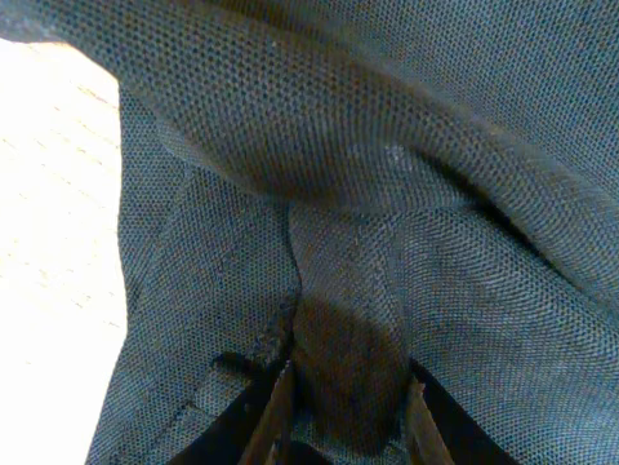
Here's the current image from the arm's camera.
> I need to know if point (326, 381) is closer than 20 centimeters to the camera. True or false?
true
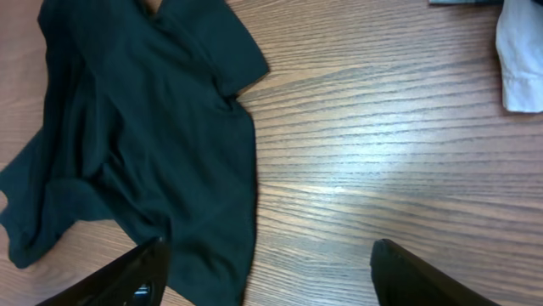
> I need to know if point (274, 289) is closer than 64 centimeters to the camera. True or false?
true
